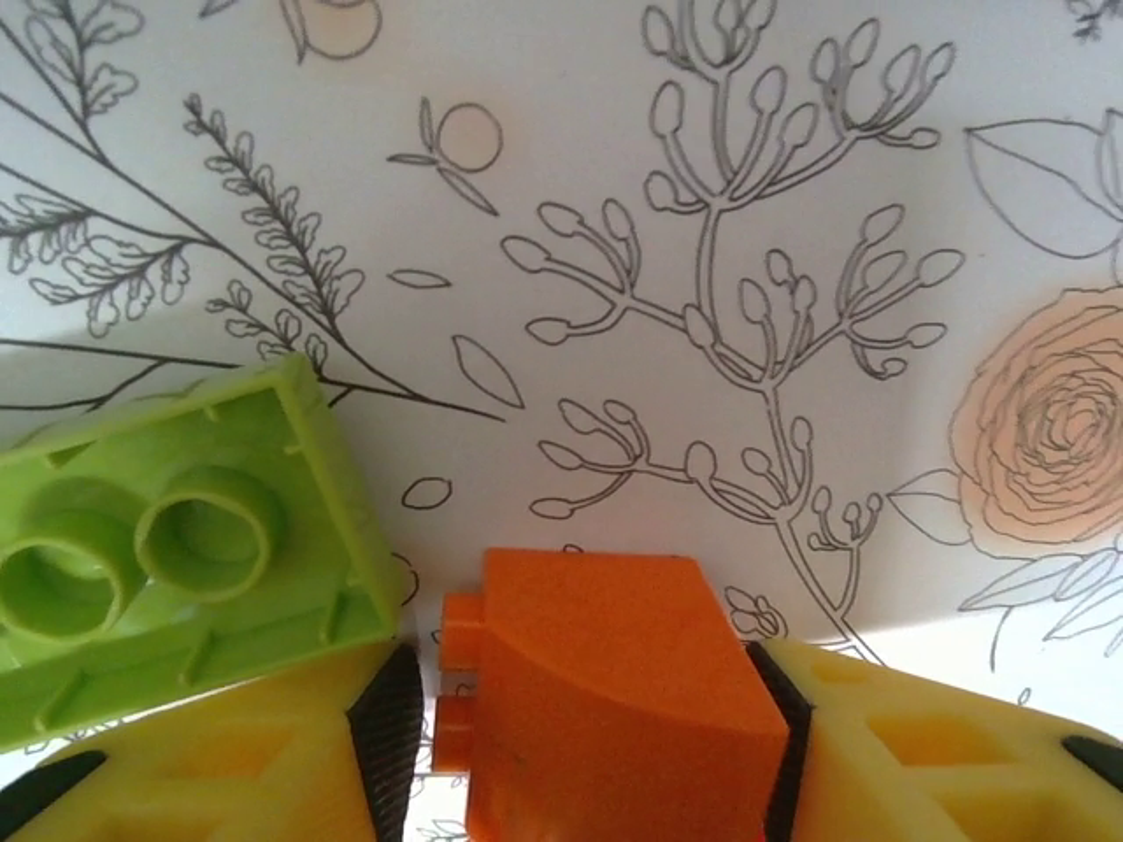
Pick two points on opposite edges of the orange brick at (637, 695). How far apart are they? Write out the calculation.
True span ≈ 3.2 cm
Opposite edges: (476, 695), (771, 695)
Span in the image = 771 - 476 = 295 px
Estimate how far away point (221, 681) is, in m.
0.076
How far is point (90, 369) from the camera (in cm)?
7.5
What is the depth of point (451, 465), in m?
0.084
